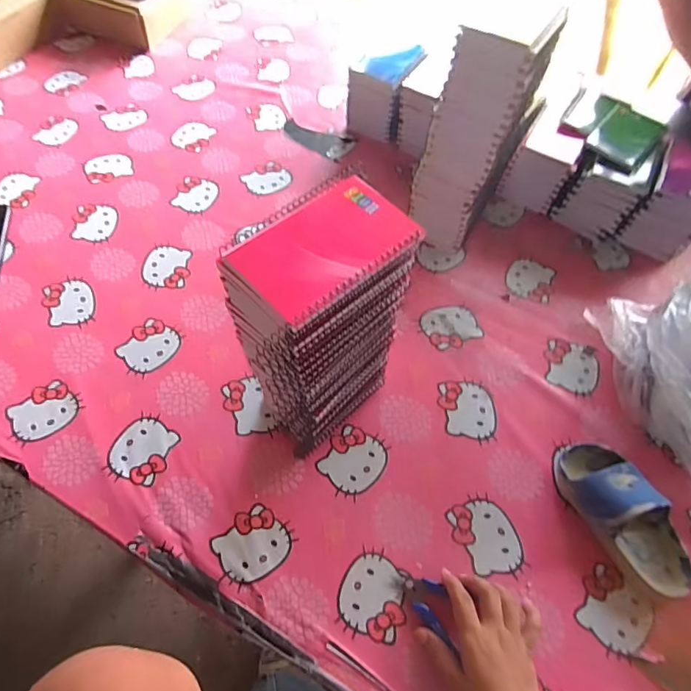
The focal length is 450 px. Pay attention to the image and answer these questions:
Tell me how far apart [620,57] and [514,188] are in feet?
3.668

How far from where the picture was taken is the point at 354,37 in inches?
42.81

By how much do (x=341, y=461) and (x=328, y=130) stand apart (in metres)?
0.645

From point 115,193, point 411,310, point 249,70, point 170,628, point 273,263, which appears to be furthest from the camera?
point 170,628

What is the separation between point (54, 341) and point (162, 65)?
0.691 metres

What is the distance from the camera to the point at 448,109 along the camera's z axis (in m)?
0.603

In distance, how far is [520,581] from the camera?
48.4cm

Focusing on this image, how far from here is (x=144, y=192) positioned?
0.772 meters

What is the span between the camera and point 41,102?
89.8 cm

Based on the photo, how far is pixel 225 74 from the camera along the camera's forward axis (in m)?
0.977

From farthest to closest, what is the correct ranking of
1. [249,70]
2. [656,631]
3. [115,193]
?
[249,70]
[115,193]
[656,631]

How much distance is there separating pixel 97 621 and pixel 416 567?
3.593 ft

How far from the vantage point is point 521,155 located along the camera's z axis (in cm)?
76.2

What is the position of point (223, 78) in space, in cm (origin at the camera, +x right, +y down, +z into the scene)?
(-25.3, -53.9, 97.0)

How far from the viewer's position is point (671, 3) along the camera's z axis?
3.222ft

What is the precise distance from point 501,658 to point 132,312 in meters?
0.609

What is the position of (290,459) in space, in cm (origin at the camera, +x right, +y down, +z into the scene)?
(-6.8, 14.2, 53.9)

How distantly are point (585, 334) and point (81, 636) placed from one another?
1.372 meters

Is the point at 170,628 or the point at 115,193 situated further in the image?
the point at 170,628

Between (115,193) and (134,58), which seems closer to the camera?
(115,193)

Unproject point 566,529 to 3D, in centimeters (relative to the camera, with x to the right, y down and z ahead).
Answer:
(25.4, 21.5, 51.9)

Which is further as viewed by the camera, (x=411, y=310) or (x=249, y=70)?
(x=249, y=70)

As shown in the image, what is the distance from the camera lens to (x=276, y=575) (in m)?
0.464
